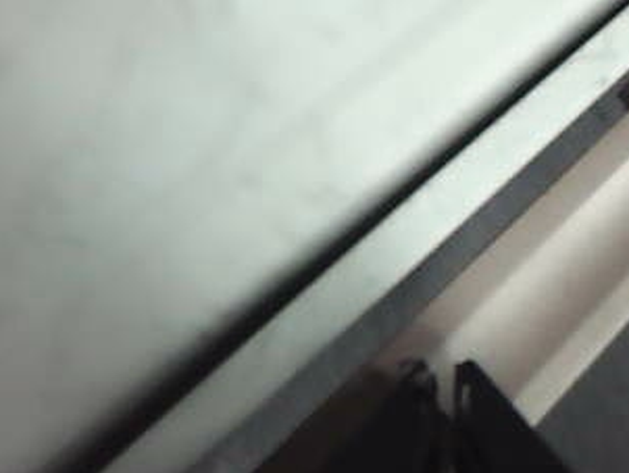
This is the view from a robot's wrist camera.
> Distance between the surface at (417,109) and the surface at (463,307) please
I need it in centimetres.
2.7 cm
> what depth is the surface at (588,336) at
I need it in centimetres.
12.7 cm
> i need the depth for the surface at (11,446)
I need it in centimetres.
10.9 cm
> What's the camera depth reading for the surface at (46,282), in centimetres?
11.3 cm
